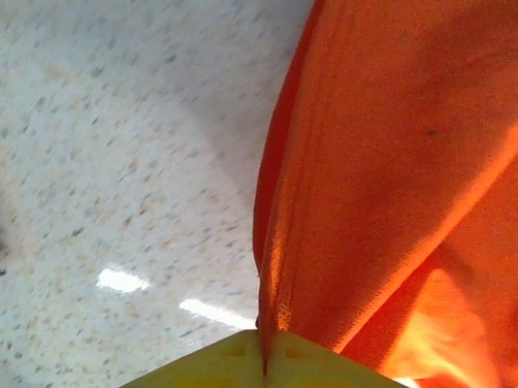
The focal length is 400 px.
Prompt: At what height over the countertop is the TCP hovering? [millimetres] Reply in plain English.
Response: The tips are 116 mm up.

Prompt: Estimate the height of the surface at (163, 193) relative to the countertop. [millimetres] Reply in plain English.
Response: Its height is 0 mm.

